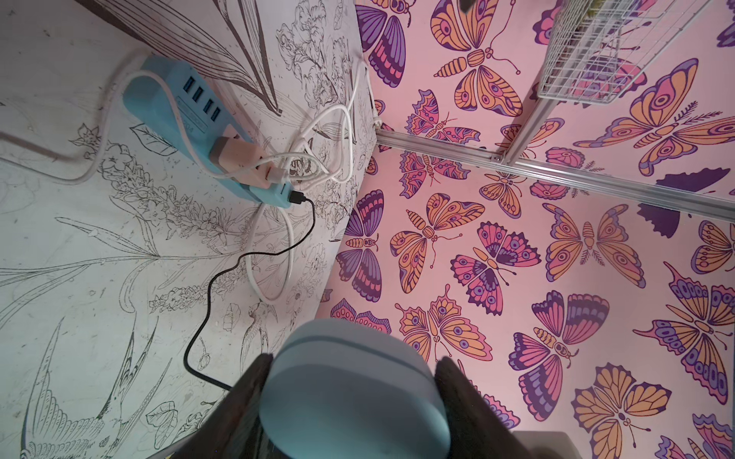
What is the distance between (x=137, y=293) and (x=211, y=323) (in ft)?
0.389

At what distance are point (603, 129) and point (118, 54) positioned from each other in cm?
81.3

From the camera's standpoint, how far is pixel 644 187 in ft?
2.118

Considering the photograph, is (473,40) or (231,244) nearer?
(231,244)

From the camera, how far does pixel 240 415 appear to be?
0.212 feet

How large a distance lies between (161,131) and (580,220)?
0.873 metres

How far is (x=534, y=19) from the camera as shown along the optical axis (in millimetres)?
450

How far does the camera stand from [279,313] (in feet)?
1.703

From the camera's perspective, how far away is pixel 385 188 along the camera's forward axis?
82.9 cm

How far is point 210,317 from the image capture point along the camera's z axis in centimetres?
33.7

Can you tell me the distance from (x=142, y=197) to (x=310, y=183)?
0.297m

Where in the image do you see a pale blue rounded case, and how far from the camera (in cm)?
(354, 393), 7.5 cm

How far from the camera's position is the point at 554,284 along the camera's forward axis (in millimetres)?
634

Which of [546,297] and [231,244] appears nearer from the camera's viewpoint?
[231,244]

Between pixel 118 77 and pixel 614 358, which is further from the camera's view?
pixel 614 358

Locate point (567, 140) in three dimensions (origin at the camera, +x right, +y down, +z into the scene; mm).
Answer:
(511, -192, 621)

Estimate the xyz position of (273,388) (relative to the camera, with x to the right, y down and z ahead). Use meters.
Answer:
(-0.024, 0.045, 0.076)

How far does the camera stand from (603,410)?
1.772 ft

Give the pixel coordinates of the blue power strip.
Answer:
[190,115]
